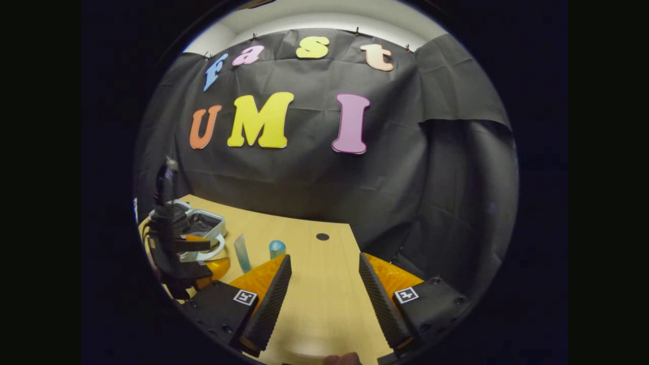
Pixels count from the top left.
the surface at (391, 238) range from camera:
79.5 cm.
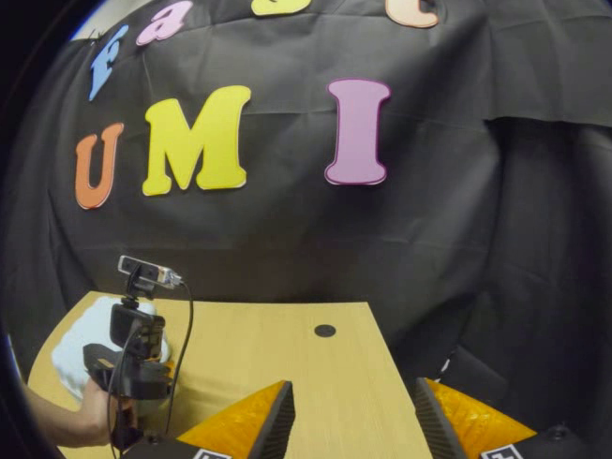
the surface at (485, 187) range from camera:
72.3 cm.
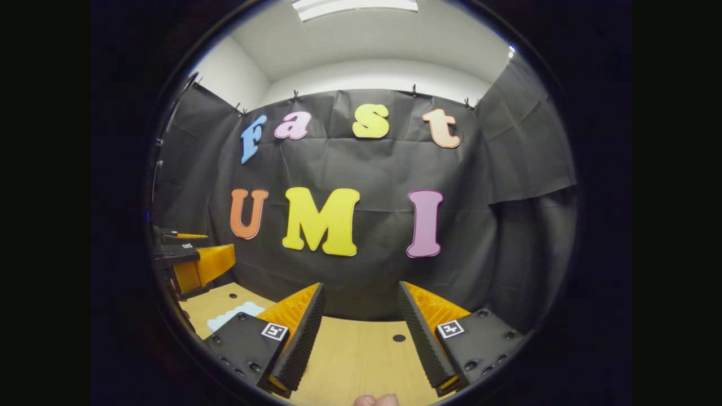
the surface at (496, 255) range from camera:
67.7 cm.
